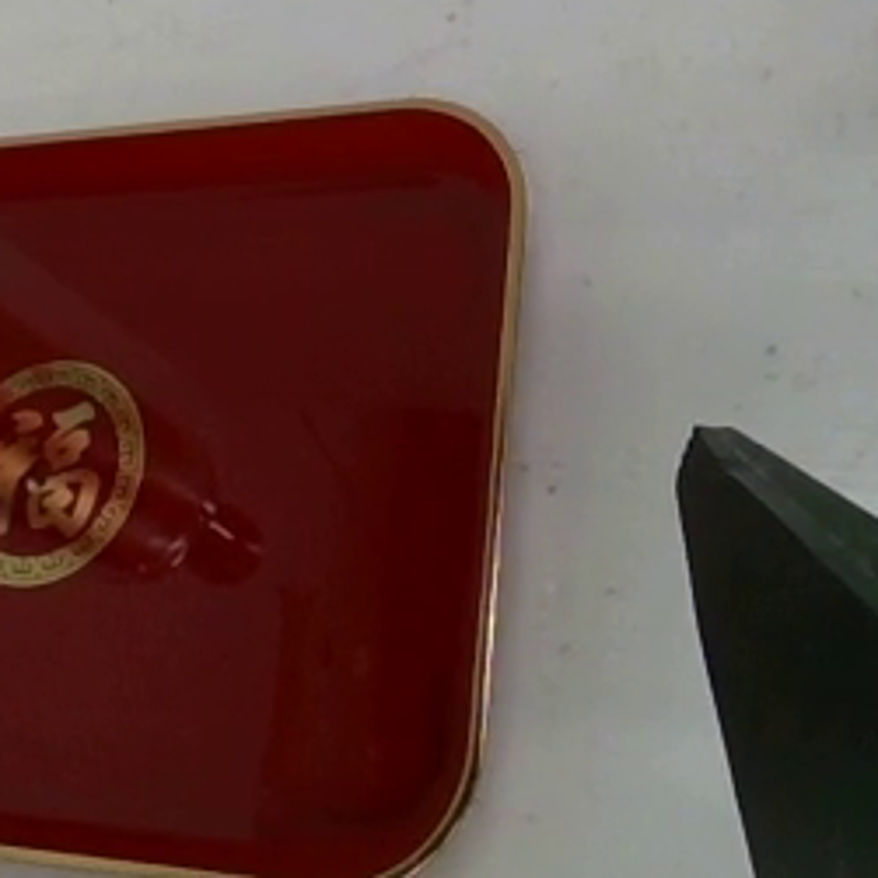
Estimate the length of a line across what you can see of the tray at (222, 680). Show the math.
Physical size: about 16.9 cm
Edges: (8, 853), (66, 138)
Size in the image = sqrt((66 - 8)^2 + (853 - 138)^2) = 717 px
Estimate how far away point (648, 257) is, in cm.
29.8
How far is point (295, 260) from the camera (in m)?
0.325
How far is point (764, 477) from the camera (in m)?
0.124
